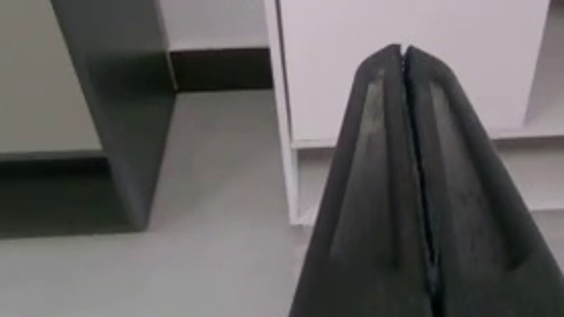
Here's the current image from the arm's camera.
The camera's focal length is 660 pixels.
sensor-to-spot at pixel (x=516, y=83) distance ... 23.5 inches
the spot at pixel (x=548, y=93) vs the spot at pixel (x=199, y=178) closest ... the spot at pixel (x=548, y=93)
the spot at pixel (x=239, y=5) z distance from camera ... 32.8 inches
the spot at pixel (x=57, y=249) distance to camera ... 29.7 inches
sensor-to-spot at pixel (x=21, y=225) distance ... 29.4 inches
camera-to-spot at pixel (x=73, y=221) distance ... 29.2 inches
